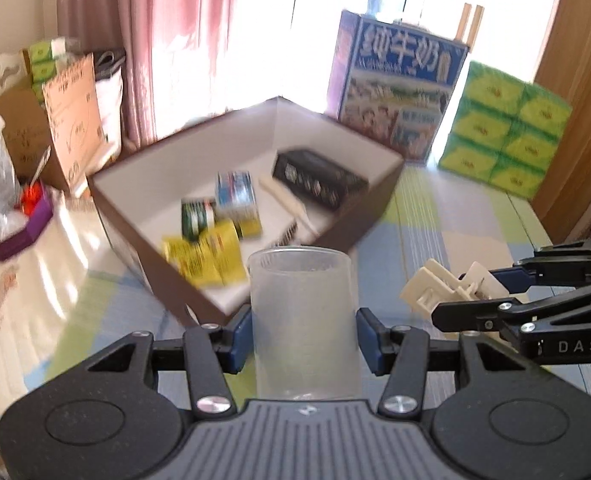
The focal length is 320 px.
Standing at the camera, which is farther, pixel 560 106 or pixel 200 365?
pixel 560 106

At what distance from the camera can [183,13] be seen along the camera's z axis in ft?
3.359

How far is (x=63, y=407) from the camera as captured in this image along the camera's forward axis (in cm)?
4.8

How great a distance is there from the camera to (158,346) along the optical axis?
0.302 ft

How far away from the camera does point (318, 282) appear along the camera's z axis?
0.434ft

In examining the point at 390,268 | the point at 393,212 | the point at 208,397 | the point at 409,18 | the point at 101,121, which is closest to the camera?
the point at 208,397

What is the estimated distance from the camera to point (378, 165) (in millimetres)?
442

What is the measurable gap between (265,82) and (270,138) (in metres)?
1.011

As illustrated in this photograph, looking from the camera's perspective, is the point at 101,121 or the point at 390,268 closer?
the point at 390,268

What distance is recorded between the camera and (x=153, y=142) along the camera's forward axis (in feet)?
1.139

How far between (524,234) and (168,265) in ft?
2.004

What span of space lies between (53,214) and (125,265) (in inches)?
25.48

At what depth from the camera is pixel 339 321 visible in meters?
0.130

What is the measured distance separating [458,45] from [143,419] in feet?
2.000

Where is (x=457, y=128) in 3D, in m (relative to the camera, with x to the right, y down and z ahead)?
(0.324, -0.225, 0.553)

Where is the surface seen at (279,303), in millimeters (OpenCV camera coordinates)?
(-7, 26, 130)

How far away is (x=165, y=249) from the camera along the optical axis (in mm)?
366
